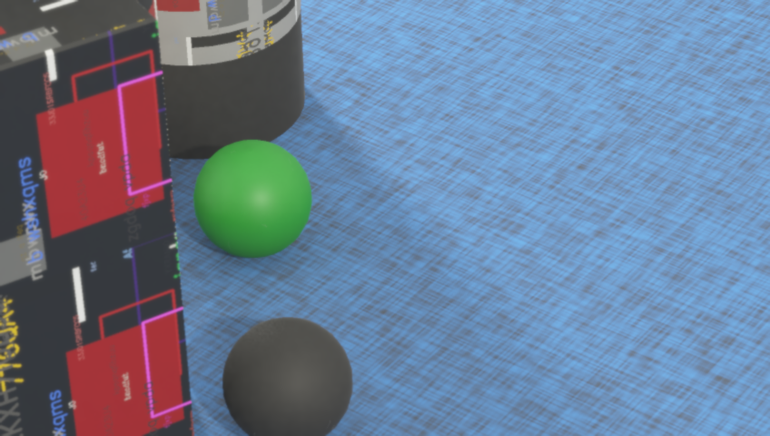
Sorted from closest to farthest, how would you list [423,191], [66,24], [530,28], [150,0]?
[66,24] < [150,0] < [423,191] < [530,28]

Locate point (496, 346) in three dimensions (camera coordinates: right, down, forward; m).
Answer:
(0.036, 0.041, 0.782)

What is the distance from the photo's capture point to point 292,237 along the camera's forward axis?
810mm

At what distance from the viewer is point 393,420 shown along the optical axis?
2.474 ft

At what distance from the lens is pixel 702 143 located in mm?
874

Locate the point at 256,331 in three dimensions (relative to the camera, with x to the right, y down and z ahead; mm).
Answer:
(-39, 34, 731)

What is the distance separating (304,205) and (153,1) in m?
0.154

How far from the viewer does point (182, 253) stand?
826mm

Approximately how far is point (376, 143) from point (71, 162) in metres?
0.323

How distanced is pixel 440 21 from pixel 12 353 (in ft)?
1.294

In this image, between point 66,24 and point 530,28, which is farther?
point 530,28

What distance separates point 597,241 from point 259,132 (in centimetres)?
13.2

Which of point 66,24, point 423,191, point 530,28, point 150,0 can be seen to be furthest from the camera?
point 530,28

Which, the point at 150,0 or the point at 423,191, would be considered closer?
the point at 150,0

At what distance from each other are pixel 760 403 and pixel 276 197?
0.171 metres

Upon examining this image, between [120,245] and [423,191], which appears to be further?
[423,191]

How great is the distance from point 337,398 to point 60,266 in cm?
16.8

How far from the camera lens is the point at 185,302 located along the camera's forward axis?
804 millimetres

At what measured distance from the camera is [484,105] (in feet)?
2.940

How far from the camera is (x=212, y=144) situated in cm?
86.9

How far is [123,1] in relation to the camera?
0.561 m

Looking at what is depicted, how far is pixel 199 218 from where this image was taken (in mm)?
810

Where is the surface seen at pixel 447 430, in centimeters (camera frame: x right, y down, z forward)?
(1.9, 6.5, 75.0)
